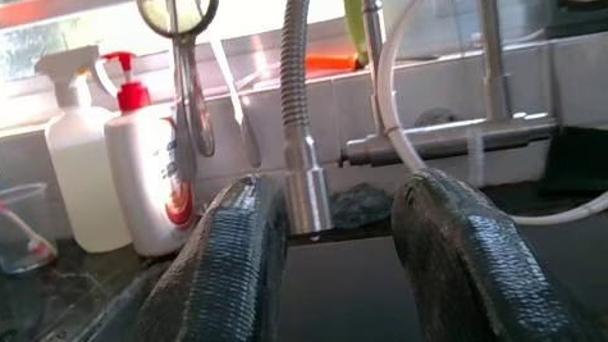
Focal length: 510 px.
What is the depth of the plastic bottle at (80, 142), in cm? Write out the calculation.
True size ≈ 19.9 cm
Endpoints: (67, 51), (97, 251)
Size in pixels = √((97 - 67)² + (251 - 51)²) = 202 px
Depth = focal length × true size / size in pixels = 510 × 19.9 / 202 = 50.2 cm
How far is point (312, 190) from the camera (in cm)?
26.5
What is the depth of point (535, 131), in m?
0.422
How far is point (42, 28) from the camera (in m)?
0.544
